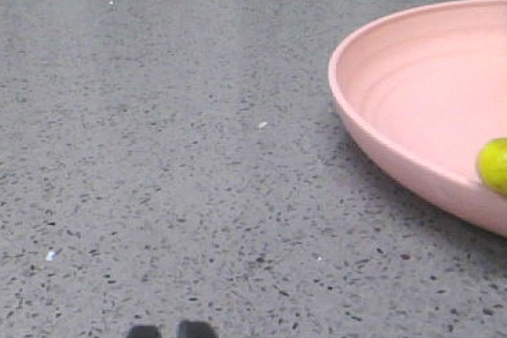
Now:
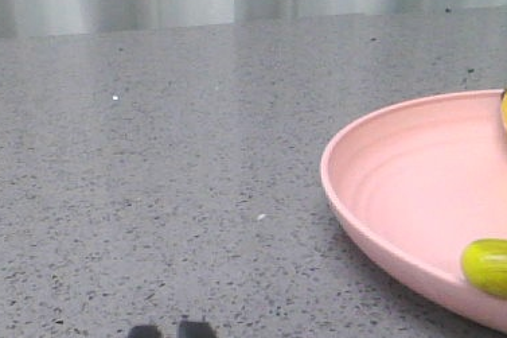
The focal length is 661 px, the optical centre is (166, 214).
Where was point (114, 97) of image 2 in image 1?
[110, 2]
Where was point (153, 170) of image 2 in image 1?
[151, 76]
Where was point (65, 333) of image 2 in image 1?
[57, 234]
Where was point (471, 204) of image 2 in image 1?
[482, 114]
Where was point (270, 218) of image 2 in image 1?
[272, 126]
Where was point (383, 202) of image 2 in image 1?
[391, 111]
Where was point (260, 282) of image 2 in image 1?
[260, 188]
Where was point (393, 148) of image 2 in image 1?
[403, 56]
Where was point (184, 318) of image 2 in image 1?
[181, 222]
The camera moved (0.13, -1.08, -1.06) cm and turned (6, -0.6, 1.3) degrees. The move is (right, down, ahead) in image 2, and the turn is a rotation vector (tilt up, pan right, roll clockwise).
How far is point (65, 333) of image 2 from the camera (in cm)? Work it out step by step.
Match in image 1: (57, 234)
Lens distortion: small
Without the rotation = (57, 234) rotated by (-6, 0.6, -1.3) degrees = (64, 306)
Parallax in y = 306 - 333 = -27 px
Pixels from centre = 306 - 214 = 92 px
Depth = (focal length * move down - pixels from centre * move ahead) / parallax = (661 * (-1.08) - 92 * (-1.06)) / (-27) = (-713.88 - (-97.52)) / (-27) = -616.36 / (-27) = 22.8 cm
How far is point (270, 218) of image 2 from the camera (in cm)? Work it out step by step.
Match in image 1: (272, 126)
Lens distortion: small
Without the rotation = (272, 126) rotated by (-6, 0.6, -1.3) degrees = (277, 193)
Parallax in y = 193 - 218 = -25 px
Pixels from centre = 193 - 214 = -21 px
Depth = (focal length * move down - pixels from centre * move ahead) / parallax = (661 * (-1.08) - (-21) * (-1.06)) / (-25) = (-713.88 - 22.26) / (-25) = -736.14 / (-25) = 29.4 cm
